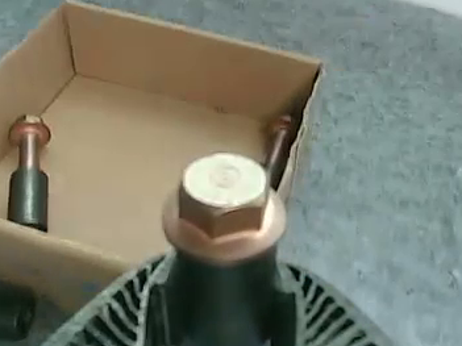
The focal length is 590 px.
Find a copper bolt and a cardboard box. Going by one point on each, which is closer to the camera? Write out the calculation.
Copper bolt: at (28, 134), depth: about 31.2 cm
Cardboard box: at (138, 96), depth: about 35.9 cm
Depths: 31.2 < 35.9
Closer: copper bolt
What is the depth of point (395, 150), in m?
0.349
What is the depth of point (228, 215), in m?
0.101
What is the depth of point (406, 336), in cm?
26.6
